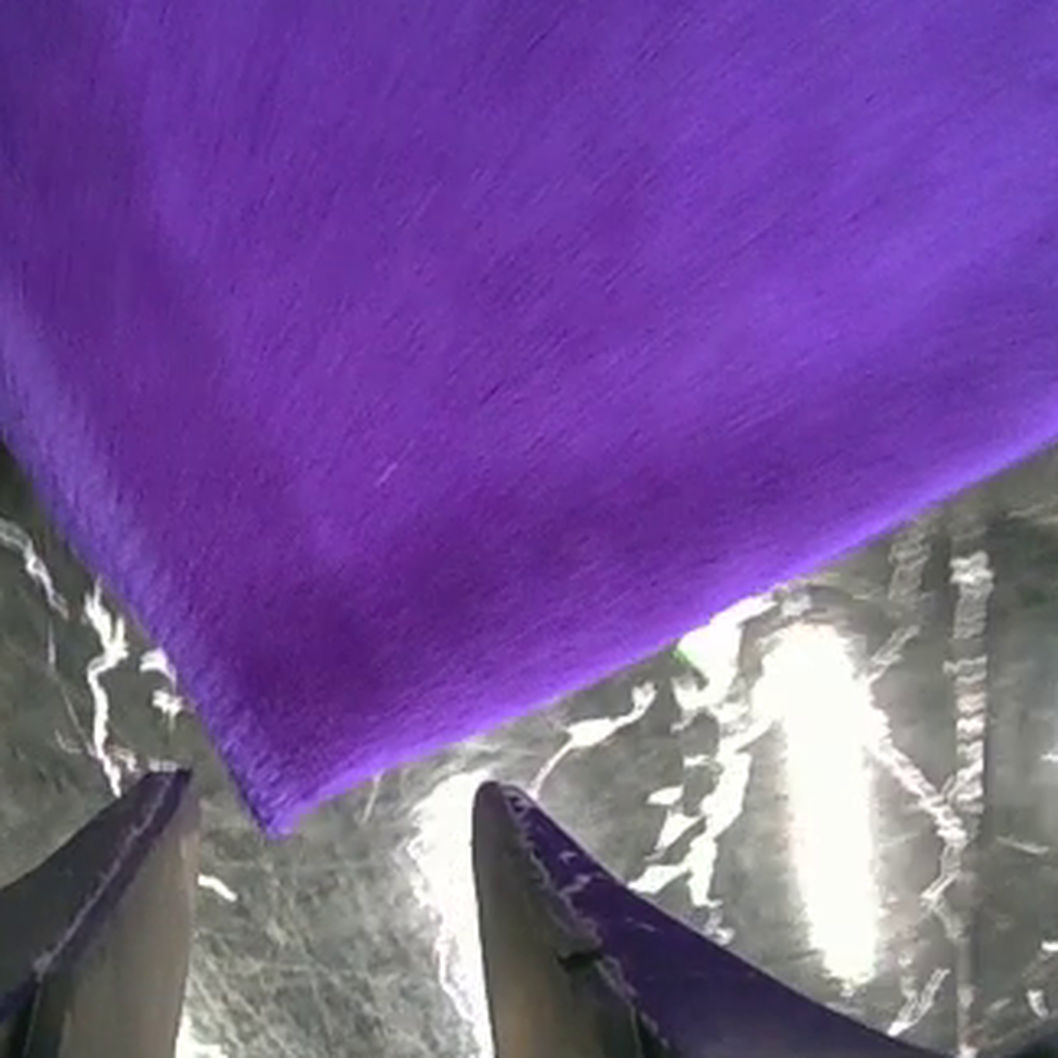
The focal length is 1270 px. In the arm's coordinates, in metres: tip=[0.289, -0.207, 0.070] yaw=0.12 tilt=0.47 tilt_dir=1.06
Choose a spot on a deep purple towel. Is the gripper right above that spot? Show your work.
Deep purple towel: pixel (463, 265)
Where the gripper would land: (247, 638)
Offset right in the picture ~ 0.032 m
Offset up in the picture ~ 0.053 m
Picture right, in the arm's axes = (cos(yaw), sin(yaw)) = (cos(0.12), sin(0.12)) = (0.993, 0.120)
Picture up, in the arm's axes = (-sin(yaw), cos(yaw)) = (-0.120, 0.993)
Move = offset right * picture right + offset up * picture up = 0.032 * (0.993, 0.120) + 0.053 * (-0.120, 0.993) = (0.025, 0.056) m
Goal = tip + move = (0.289, -0.207) + (0.025, 0.056) = (0.314, -0.151) m
Length of the move = sqrt(0.025**2 + 0.056**2) = 0.061 m
Lined up (within 0.02 m)? 0.061 >= 0.02, so no
